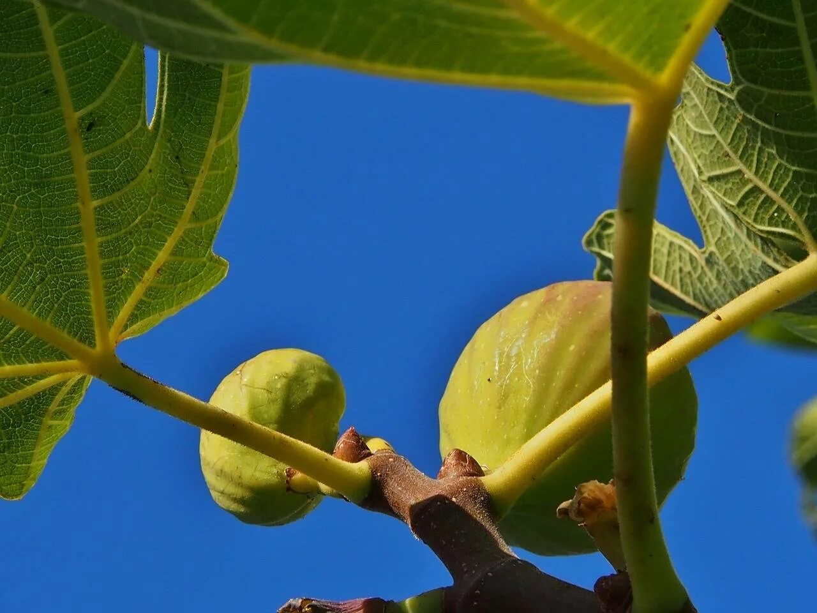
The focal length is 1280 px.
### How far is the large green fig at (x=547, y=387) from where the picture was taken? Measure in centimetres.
Roughly 22.9 centimetres from the viewpoint.

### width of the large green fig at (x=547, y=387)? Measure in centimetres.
I'd put it at 4.8 centimetres.

